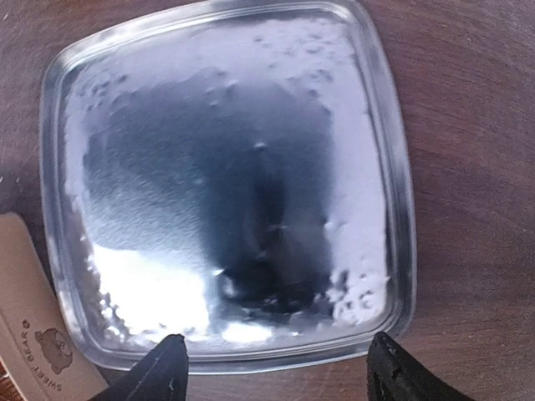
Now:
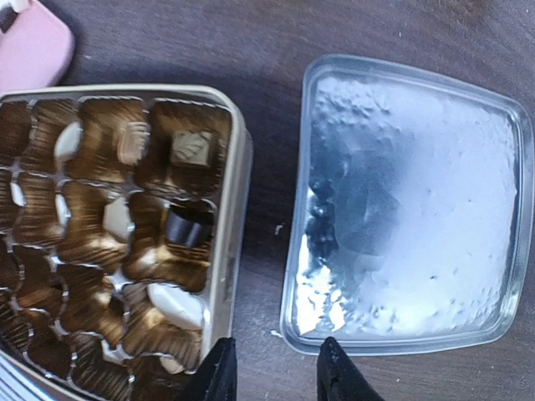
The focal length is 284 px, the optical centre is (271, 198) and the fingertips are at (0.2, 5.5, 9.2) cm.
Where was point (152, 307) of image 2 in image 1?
out of view
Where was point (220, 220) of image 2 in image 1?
out of view
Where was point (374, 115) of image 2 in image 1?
[109, 88]
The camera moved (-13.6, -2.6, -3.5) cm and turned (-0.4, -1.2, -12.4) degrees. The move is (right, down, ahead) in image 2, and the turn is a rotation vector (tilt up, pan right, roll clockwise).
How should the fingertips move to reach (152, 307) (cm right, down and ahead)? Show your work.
In image 1: out of view, so can't triangulate
Depth by eye ≈ 14.6 cm
Right of the camera ≈ -6.9 cm
Down from the camera ≈ 6.2 cm
Offset = (right, down, depth) − fingertips = (-6.9, 6.2, 14.6) − (0.2, 5.5, 9.2) = (-7.1, 0.7, 5.4) cm
If I closed now, would that point be between the fingertips? no
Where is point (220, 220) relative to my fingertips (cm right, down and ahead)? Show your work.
In image 1: out of view, so can't triangulate
Depth by eye ≈ 11.1 cm
Right of the camera = (x − centre x) × depth / focal length = (220 − 271) × 11.1 / 284 = -2.0 cm
Down from the camera = (y − centre y) × depth / focal length = (220 − 198) × 11.1 / 284 = 0.9 cm
Offset = (right, down, depth) − fingertips = (-2.0, 0.9, 11.1) − (0.2, 5.5, 9.2) = (-2.2, -4.6, 1.9) cm
If I closed now, would that point be between the fingertips? no
